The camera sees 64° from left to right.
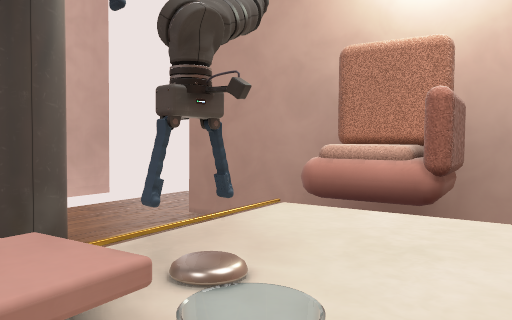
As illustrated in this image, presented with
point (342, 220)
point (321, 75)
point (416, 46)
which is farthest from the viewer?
point (321, 75)

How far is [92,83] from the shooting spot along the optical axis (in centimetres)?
483.9

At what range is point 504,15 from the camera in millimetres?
2390

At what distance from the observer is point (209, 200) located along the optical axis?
11.842ft

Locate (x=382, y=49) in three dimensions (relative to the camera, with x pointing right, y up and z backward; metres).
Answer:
(0.712, 0.622, -2.292)

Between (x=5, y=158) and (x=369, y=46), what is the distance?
206.3cm

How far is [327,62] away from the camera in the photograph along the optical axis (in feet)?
9.782

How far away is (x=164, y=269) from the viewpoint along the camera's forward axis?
0.624m

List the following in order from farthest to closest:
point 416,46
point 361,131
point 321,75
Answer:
point 321,75
point 361,131
point 416,46

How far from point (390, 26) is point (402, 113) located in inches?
32.07

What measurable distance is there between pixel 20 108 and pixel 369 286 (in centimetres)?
64.3

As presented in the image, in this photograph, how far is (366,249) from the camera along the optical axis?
75.2cm

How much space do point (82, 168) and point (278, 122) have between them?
8.933 ft

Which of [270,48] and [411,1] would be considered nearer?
[411,1]

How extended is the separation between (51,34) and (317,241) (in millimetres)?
635

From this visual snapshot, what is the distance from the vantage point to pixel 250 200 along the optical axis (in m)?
3.379

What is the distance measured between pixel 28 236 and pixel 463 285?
0.563 meters

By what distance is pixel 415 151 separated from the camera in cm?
189.8

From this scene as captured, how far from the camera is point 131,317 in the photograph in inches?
17.83

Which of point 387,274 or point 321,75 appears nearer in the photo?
point 387,274

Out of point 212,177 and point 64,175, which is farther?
point 212,177

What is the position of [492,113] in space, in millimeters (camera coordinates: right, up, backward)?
(1415, 278, -2438)

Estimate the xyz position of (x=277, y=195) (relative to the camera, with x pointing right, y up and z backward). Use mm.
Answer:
(171, -282, -3240)
